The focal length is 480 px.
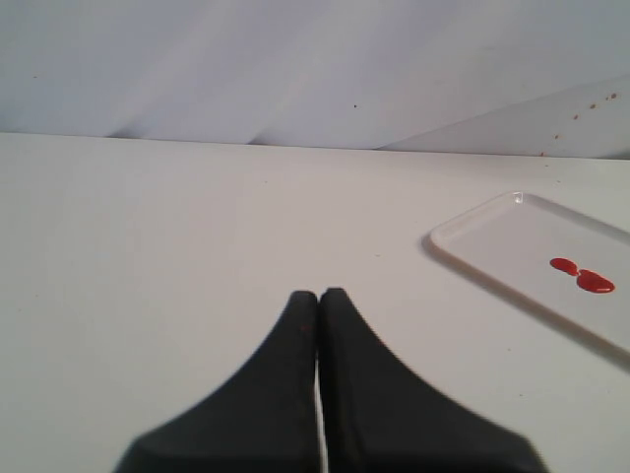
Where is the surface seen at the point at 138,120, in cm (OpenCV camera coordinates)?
(-24.4, -13.1, 67.8)

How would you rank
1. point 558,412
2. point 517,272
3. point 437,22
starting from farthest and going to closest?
point 437,22 > point 517,272 > point 558,412

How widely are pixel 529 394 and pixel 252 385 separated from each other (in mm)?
316

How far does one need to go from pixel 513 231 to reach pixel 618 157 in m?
0.31

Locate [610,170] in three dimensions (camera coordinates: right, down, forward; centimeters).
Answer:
(40.1, -5.9, 66.0)

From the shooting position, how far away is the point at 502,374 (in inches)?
13.74

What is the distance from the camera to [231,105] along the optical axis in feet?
2.17

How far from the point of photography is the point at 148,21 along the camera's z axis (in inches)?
23.43

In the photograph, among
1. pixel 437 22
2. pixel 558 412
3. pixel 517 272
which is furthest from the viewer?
pixel 437 22

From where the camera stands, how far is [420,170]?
643 millimetres

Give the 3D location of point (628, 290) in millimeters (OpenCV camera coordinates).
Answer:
(283, 68, 439)

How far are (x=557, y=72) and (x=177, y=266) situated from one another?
20.80 inches

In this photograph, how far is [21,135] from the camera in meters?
0.70

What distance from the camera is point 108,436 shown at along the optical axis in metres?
0.30

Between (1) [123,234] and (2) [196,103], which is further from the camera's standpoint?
(2) [196,103]

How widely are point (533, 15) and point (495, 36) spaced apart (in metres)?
0.05

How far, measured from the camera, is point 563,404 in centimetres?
33.0

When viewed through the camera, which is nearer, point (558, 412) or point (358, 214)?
point (558, 412)

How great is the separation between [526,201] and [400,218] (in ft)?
0.53

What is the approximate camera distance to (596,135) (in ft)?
2.23

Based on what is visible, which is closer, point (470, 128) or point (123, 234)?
point (123, 234)

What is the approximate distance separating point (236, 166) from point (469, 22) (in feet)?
1.11

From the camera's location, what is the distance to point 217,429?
6.5 cm
